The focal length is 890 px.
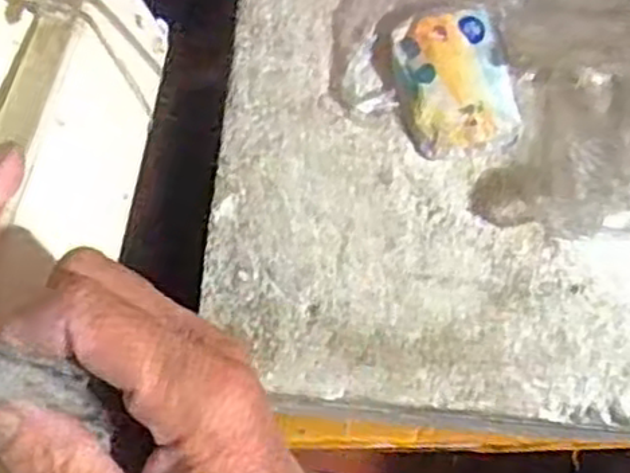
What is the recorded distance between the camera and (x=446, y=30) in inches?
18.41

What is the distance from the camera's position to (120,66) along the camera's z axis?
375 mm

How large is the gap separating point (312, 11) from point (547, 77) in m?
0.14

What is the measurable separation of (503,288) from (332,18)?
0.18 m

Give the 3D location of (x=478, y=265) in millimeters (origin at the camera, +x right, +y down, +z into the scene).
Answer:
(87, 15, 465)

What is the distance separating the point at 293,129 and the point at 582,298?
0.18 metres

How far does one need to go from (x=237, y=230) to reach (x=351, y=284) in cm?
6.7

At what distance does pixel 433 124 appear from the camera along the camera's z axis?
47.1 cm

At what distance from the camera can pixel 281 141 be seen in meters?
0.49

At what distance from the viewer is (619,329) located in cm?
45.3

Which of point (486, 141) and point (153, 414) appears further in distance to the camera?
point (486, 141)

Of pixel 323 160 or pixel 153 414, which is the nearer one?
pixel 153 414

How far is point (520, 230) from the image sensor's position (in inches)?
18.42

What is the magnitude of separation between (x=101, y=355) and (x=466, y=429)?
1.780ft

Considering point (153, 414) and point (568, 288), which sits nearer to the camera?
point (153, 414)

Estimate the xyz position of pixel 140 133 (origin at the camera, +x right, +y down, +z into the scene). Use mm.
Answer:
(-73, -43, 378)

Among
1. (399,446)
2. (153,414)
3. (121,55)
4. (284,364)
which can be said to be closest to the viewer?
(153,414)

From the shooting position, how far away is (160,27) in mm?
429

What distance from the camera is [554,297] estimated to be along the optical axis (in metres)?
0.46

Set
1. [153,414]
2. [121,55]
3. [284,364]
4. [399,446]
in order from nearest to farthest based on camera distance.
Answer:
[153,414] < [121,55] < [284,364] < [399,446]

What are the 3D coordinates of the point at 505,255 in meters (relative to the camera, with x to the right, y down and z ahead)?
(0.101, 0.010, 0.466)

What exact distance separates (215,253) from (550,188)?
181 millimetres

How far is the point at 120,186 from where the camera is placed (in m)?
0.35
